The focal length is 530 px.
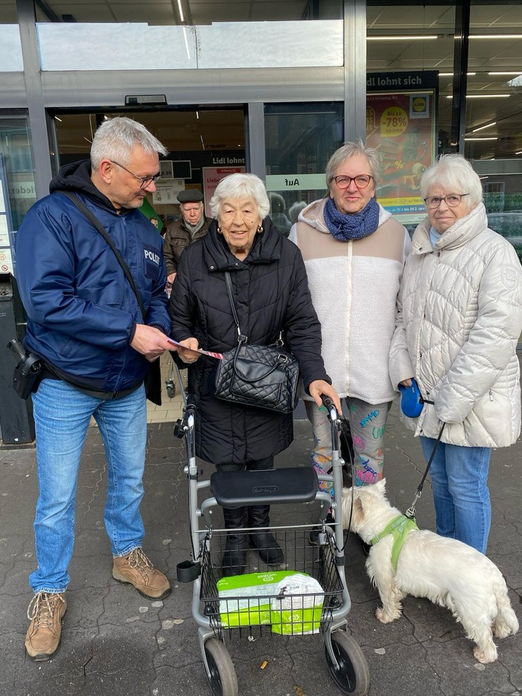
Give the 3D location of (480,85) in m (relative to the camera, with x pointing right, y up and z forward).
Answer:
(2.93, 3.50, 7.03)

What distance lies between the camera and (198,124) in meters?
9.37

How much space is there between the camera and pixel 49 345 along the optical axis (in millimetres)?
2262

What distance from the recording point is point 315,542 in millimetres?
2564

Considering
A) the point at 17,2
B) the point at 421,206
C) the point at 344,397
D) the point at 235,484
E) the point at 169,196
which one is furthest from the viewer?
the point at 169,196

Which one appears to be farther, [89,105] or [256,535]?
[89,105]

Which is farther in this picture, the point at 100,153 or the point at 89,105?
the point at 89,105

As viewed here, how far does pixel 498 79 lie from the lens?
285 inches

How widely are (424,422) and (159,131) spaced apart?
8721 millimetres

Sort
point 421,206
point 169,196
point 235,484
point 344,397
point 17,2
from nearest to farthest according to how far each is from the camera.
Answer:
point 235,484 → point 344,397 → point 17,2 → point 421,206 → point 169,196

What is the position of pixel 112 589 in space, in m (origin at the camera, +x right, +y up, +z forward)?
(-0.79, -1.29, 2.80)

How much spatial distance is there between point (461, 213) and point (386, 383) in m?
0.93

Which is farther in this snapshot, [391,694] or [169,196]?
[169,196]

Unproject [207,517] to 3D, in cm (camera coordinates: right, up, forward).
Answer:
(-24, -75, 232)

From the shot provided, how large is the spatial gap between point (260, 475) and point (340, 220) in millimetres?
1332

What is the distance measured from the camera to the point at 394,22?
6705 mm

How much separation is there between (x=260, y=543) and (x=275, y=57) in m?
3.90

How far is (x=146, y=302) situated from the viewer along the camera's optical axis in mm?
2525

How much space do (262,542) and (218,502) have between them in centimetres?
108

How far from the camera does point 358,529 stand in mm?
2524

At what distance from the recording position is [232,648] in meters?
2.37

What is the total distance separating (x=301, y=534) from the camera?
3357 mm

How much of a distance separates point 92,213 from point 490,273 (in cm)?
170
